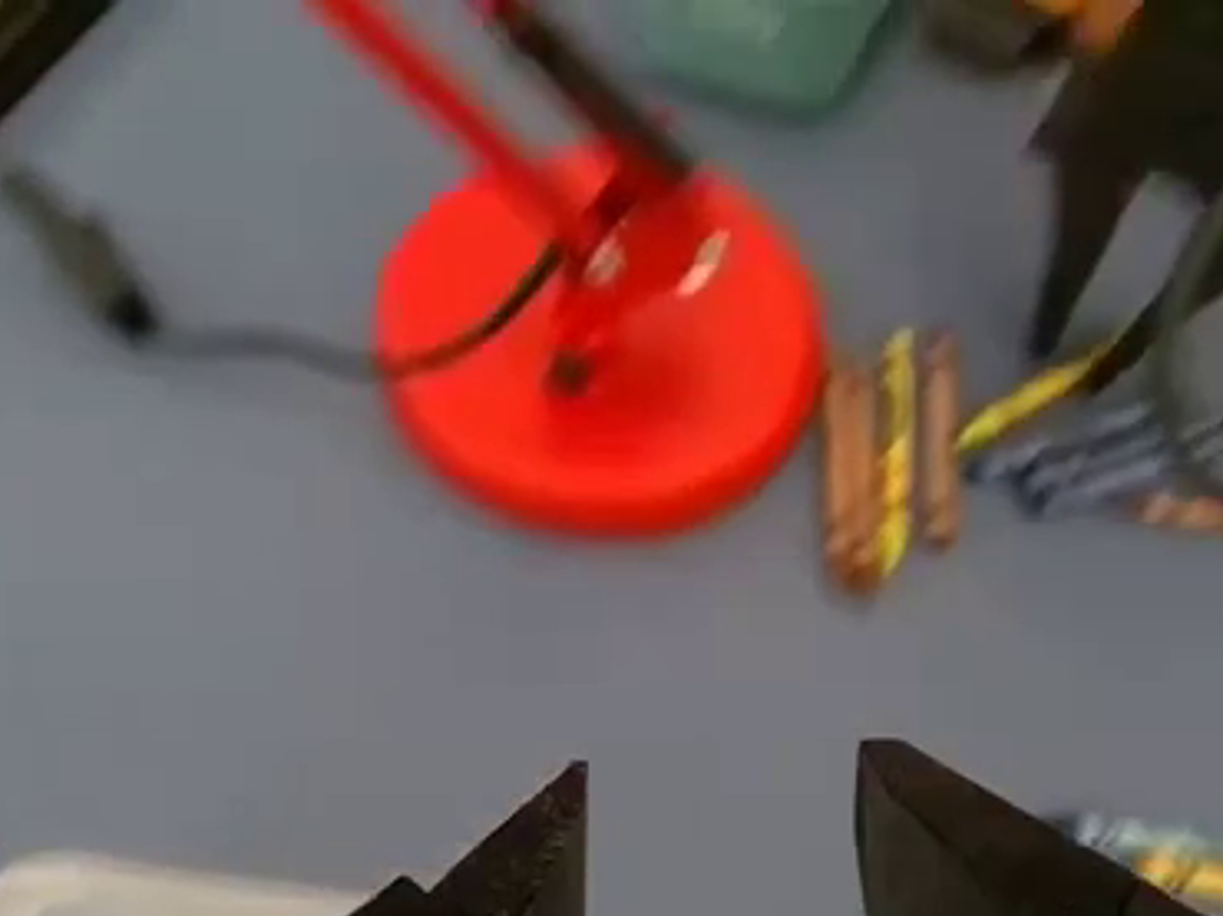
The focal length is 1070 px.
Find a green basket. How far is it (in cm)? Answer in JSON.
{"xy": [804, 54], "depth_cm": 39.5}
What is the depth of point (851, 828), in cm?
30.1
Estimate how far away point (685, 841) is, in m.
0.296
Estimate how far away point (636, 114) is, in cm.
24.6
